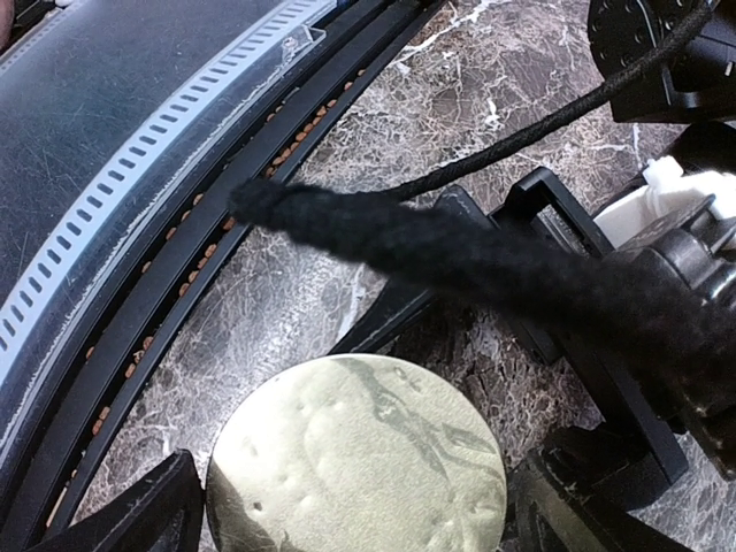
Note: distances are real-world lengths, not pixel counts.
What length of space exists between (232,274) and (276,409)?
10.7 cm

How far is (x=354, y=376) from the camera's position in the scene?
10.3 centimetres

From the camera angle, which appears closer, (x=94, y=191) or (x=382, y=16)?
(x=94, y=191)

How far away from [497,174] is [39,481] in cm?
31.1

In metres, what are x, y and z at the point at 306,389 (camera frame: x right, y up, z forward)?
(-0.013, -0.030, 0.101)

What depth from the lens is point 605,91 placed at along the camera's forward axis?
0.112m

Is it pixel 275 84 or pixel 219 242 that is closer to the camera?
pixel 219 242

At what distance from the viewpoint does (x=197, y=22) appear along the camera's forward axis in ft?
0.948

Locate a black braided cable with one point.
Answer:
[460, 254]

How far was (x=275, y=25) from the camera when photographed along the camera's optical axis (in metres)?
0.277

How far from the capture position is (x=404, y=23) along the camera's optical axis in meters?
0.279

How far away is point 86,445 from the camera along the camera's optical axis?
15.8 centimetres

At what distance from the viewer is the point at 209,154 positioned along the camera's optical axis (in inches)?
8.73

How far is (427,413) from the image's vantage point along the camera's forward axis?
0.099m

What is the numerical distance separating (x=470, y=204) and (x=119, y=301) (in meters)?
0.182

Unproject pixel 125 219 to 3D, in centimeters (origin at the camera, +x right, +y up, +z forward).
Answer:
(-13.5, 3.3, 20.1)

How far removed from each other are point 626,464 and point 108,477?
21.5cm

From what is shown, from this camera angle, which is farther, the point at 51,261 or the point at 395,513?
the point at 51,261
